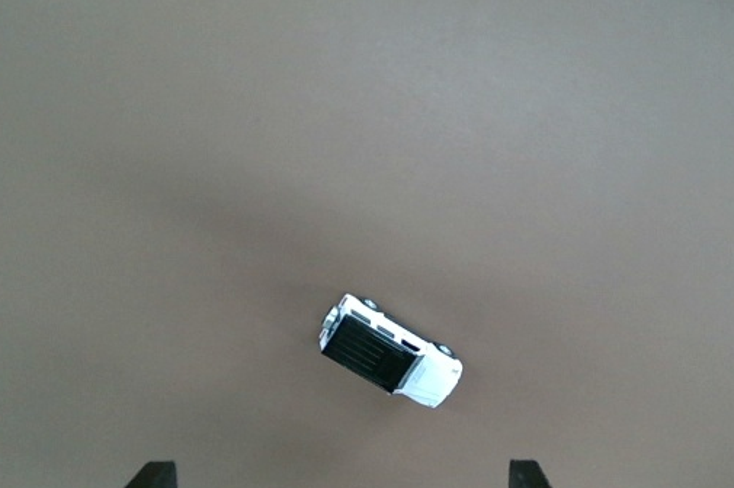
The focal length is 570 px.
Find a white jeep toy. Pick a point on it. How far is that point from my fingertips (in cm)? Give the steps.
Where the fingertips would meet: pixel (344, 471), depth ≈ 16.4 cm
White jeep toy: pixel (367, 340), depth ≈ 46.5 cm
Ahead = object depth − fingertip depth = 46.5 − 16.4 = 30.1 cm
Right of the fingertips ≈ 0.0 cm
Down from the fingertips ≈ 0.5 cm
Straight-line distance = √(ahead² + right² + down²) = √(30.1² + 0.0² + 0.5²) = 30.1 cm
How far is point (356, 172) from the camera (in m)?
0.485
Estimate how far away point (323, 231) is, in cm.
49.7
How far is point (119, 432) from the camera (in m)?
0.543
